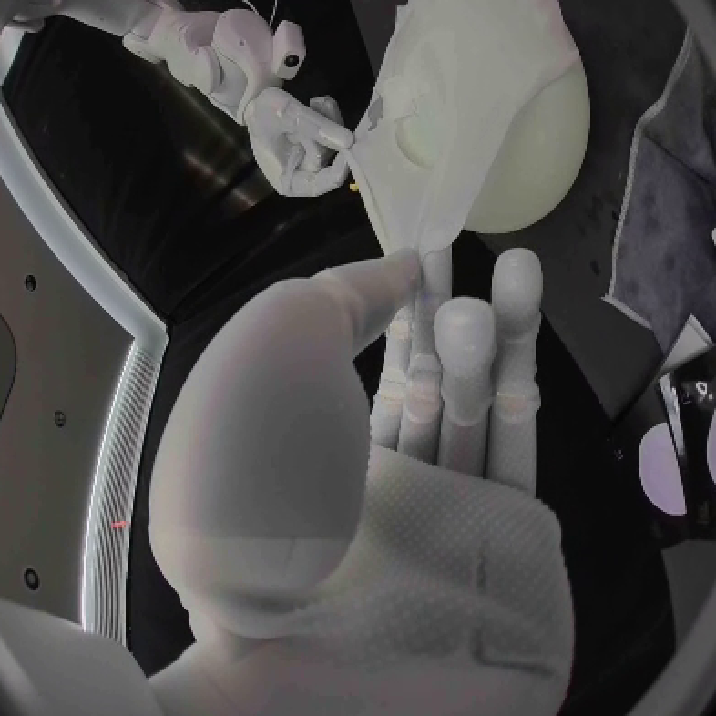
deeper of point (150, 463) and point (201, 133) ... point (150, 463)
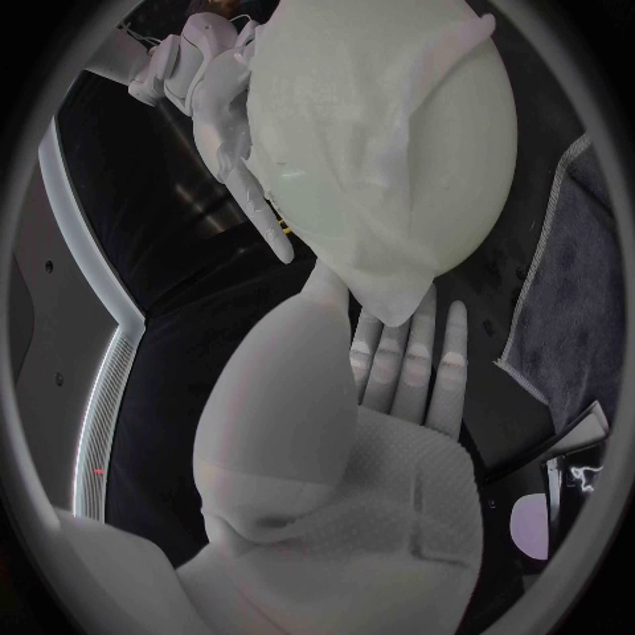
deeper of point (167, 252) and point (475, 400) ... point (167, 252)
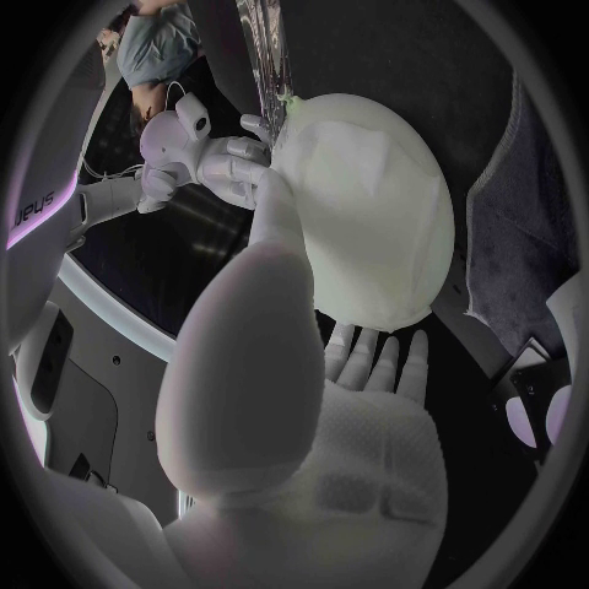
deeper of point (446, 288) and point (172, 252) ... point (172, 252)
